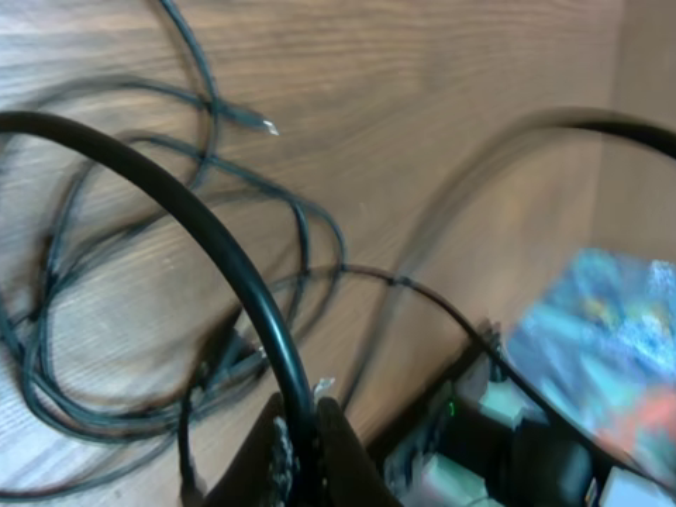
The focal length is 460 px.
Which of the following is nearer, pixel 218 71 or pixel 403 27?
pixel 218 71

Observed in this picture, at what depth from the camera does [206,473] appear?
28.5 centimetres

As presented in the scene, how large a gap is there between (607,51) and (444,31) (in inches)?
18.08

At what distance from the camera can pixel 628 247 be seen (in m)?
0.829

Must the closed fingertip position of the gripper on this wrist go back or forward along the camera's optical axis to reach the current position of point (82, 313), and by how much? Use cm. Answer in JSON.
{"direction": "forward", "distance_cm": 10.8}

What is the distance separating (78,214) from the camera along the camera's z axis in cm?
19.2

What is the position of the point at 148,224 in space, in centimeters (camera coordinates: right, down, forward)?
(-9.3, -1.4, 21.8)

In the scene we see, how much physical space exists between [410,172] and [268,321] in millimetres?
312

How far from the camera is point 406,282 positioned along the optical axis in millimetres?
411

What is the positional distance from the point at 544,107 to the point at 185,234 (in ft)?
1.585

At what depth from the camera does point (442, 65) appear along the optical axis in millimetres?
374

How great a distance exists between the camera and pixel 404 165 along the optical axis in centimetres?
36.7

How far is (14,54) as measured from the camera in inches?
6.38

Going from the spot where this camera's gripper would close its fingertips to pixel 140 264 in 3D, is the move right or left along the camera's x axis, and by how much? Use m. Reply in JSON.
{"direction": "left", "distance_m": 0.090}

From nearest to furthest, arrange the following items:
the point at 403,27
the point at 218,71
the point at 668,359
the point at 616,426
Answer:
the point at 218,71 < the point at 403,27 < the point at 668,359 < the point at 616,426

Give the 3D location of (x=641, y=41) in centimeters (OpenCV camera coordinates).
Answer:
(44.7, -31.3, 69.9)

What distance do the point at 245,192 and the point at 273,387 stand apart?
139 mm

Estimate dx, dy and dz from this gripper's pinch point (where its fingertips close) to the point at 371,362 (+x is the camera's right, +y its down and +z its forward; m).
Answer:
(0.035, 0.061, 0.304)

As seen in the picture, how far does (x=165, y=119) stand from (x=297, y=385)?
17.4cm

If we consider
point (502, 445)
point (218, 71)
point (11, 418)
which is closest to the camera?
point (11, 418)

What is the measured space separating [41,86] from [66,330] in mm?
104

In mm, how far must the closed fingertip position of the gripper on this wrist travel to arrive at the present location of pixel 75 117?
162

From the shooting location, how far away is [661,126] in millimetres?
726

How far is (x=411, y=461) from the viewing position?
1.406 feet

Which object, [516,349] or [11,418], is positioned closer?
[11,418]

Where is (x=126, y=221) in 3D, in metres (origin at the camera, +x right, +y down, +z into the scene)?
(-0.100, -0.015, 0.209)

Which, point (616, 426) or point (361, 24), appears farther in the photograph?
point (616, 426)
